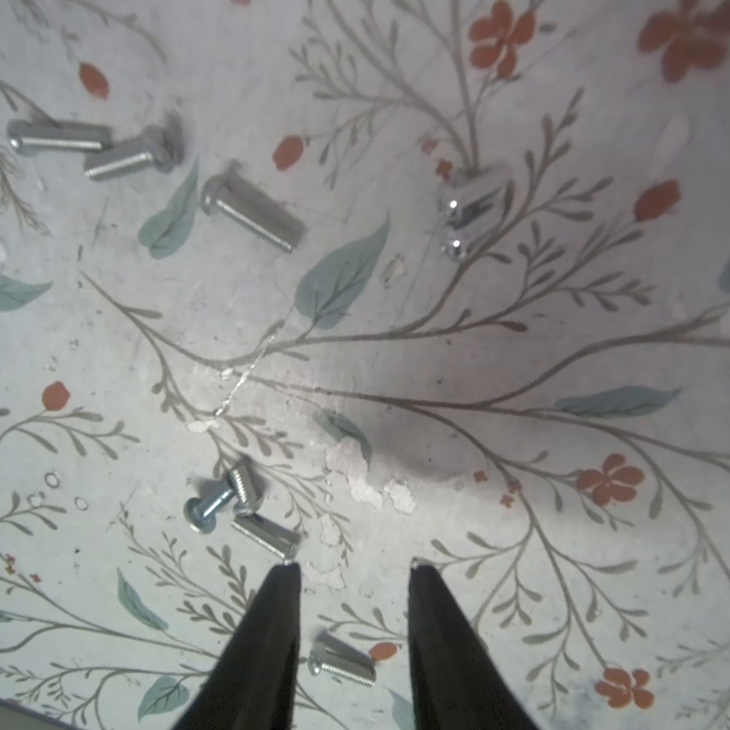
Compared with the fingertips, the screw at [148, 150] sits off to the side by 0.050 metres to the left.
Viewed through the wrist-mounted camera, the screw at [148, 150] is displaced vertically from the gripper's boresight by 0.085 metres up.
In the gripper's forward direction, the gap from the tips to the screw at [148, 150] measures 0.046 metres.
